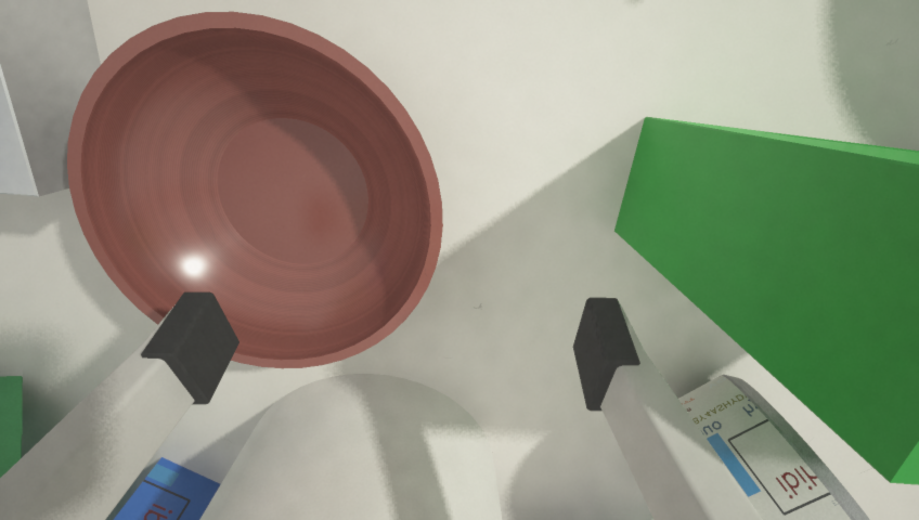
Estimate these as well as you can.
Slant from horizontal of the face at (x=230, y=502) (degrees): 89
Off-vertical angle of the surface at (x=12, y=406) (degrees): 0
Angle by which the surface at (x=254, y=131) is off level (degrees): 1
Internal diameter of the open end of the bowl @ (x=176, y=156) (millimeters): 106
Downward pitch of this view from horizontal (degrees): 67
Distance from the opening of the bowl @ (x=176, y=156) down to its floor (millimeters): 30
